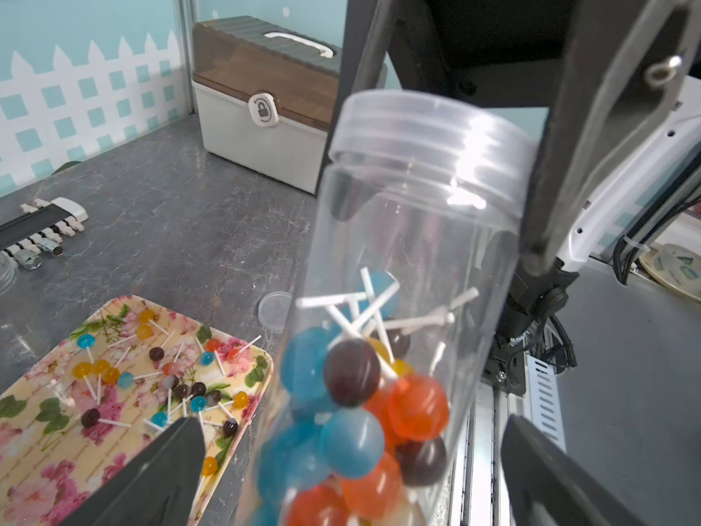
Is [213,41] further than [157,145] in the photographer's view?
No

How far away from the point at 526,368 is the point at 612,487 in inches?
5.46

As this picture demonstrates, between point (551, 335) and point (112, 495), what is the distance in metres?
0.57

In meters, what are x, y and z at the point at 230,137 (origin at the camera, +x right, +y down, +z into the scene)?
(-0.230, -0.227, 0.622)

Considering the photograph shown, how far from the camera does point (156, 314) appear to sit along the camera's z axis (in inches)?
15.55

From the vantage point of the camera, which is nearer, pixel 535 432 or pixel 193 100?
pixel 535 432

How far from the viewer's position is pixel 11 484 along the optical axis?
27.1 cm

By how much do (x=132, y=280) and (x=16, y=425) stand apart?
0.18m

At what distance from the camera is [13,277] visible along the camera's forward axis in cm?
28.4

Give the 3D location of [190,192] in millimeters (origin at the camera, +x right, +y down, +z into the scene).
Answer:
(-285, -117, 577)

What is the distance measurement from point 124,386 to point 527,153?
1.301 feet

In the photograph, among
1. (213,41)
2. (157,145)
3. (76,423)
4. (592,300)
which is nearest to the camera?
(76,423)

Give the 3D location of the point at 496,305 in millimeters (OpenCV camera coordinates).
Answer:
(37, 10, 83)

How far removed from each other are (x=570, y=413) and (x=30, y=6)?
0.92m

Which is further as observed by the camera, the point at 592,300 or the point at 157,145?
the point at 157,145

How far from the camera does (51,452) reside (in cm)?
29.0

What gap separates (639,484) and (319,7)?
83.4 cm

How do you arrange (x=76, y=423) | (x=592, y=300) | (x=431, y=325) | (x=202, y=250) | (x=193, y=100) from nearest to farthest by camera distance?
(x=431, y=325) → (x=76, y=423) → (x=202, y=250) → (x=592, y=300) → (x=193, y=100)

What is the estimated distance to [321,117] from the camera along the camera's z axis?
535mm

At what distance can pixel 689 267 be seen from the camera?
2.146ft

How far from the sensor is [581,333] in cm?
53.0

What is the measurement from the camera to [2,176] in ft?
1.67

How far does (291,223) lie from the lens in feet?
1.88
